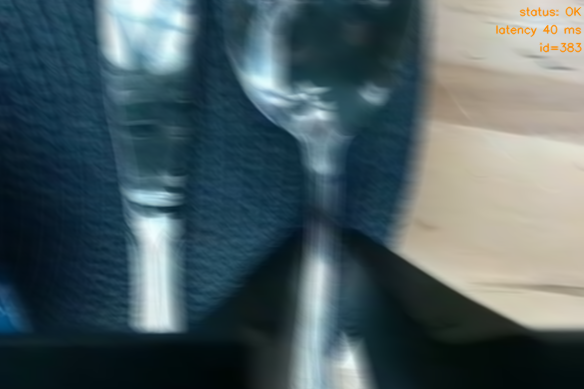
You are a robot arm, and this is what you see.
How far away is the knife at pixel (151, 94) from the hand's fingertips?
57 mm.
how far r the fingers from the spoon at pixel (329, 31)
55 mm.
